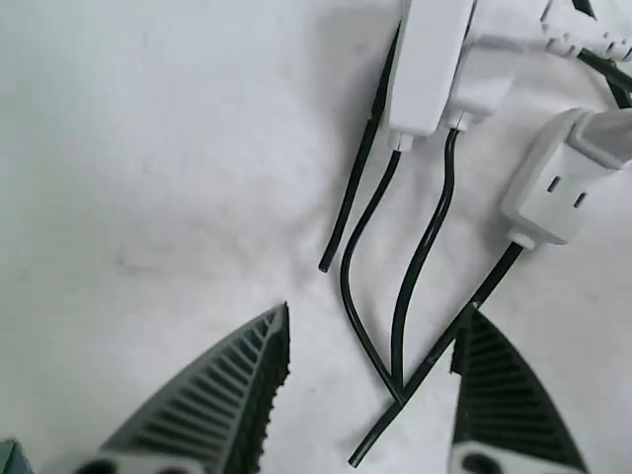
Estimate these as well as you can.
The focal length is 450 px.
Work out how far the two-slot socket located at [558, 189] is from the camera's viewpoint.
16.7cm.

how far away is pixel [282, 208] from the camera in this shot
19.4cm.

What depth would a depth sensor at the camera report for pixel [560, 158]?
16.6cm.

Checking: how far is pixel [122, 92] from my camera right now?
19.2cm.

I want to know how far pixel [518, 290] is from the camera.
19.0cm.

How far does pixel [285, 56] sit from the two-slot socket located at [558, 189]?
11.7cm.

